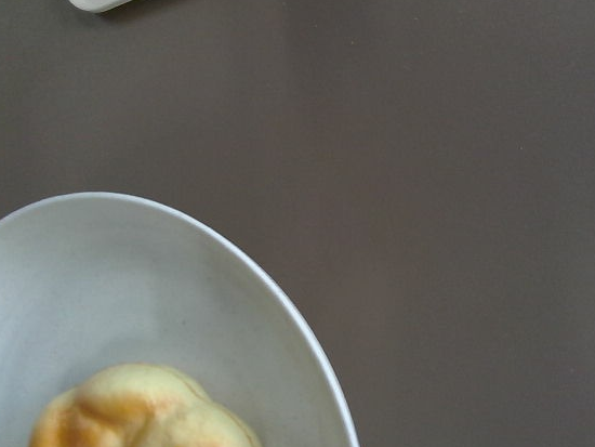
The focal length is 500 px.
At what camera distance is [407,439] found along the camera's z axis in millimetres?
295

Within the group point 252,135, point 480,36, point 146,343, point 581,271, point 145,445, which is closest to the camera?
point 145,445

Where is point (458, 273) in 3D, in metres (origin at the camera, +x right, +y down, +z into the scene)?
(0.095, 0.029, 0.292)

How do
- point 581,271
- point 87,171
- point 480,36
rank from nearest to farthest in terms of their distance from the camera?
point 581,271 < point 480,36 < point 87,171

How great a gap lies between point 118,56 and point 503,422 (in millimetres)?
363

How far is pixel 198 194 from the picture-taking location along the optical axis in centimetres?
35.6

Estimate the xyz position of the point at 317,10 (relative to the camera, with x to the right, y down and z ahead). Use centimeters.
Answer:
(1.3, -13.9, 32.8)

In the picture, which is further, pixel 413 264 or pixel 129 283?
pixel 413 264

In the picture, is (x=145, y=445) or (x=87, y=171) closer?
(x=145, y=445)

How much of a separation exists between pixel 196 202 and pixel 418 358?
0.183m

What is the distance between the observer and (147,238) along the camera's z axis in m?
0.191

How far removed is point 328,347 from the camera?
319 mm

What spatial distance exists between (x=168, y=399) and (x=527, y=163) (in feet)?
0.737

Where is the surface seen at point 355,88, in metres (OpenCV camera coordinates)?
(0.037, -0.086, 0.318)

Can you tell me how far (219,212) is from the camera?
0.350 meters

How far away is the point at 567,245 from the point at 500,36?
0.125m

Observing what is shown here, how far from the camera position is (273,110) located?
1.112 feet

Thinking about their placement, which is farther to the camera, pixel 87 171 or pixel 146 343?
pixel 87 171

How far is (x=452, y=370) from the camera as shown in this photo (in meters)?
0.288

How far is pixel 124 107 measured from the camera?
0.383 m

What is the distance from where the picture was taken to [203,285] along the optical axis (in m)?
0.192

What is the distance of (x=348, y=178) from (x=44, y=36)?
283mm

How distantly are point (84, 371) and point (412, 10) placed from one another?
26.5cm
